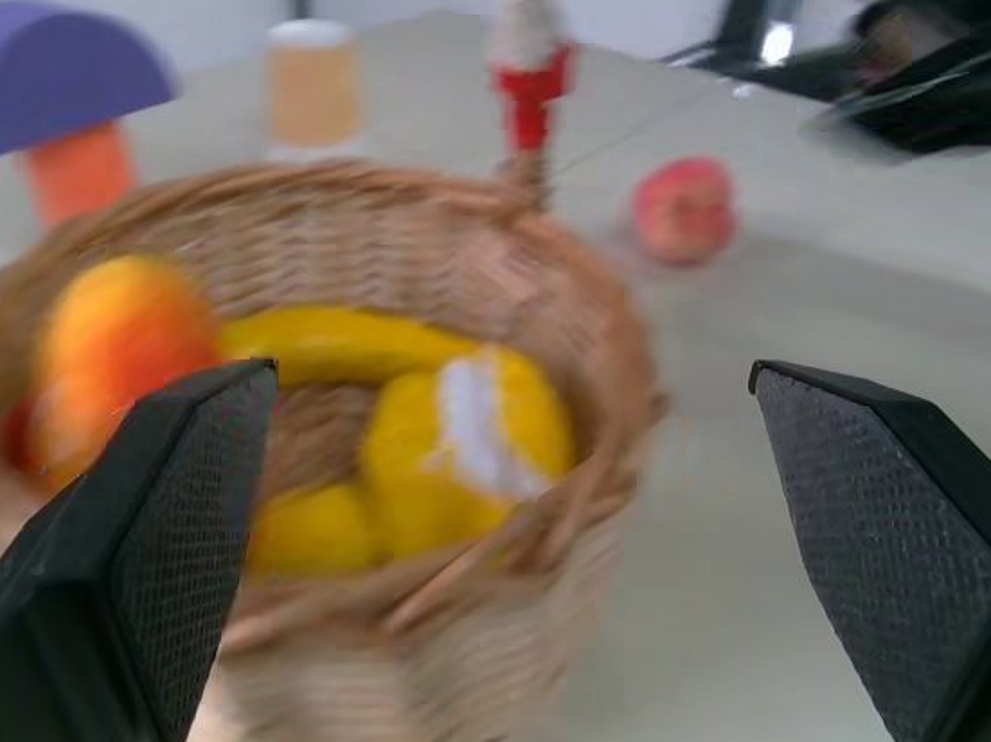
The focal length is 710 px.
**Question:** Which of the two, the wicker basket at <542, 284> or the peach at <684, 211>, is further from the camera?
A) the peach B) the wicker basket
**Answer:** A) the peach

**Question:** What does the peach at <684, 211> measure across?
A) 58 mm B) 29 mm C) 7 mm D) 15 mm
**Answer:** A) 58 mm

